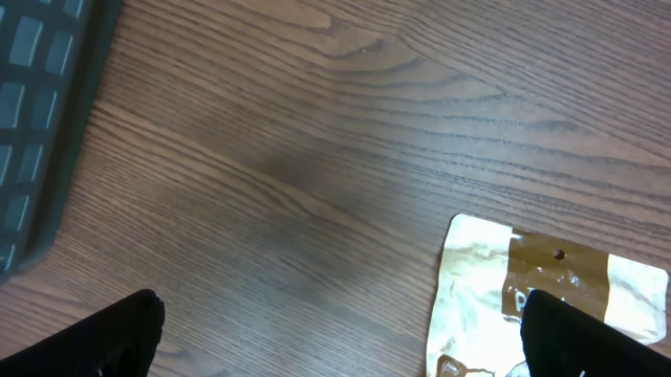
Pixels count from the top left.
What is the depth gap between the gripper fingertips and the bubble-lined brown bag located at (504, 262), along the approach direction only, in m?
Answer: Approx. 0.13 metres.
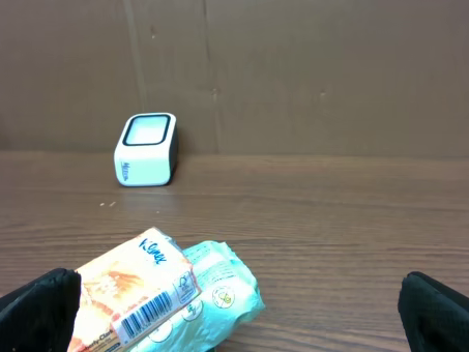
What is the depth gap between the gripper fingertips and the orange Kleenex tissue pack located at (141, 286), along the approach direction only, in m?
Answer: Approx. 0.06 metres.
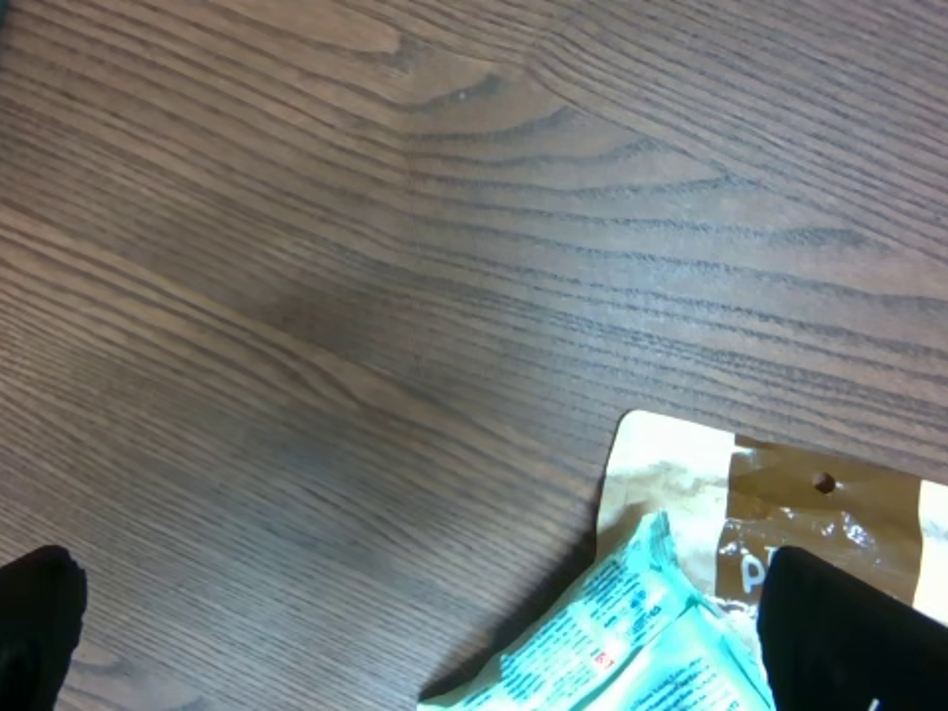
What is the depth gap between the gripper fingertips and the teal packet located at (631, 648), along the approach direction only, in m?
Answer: Approx. 0.08 metres.
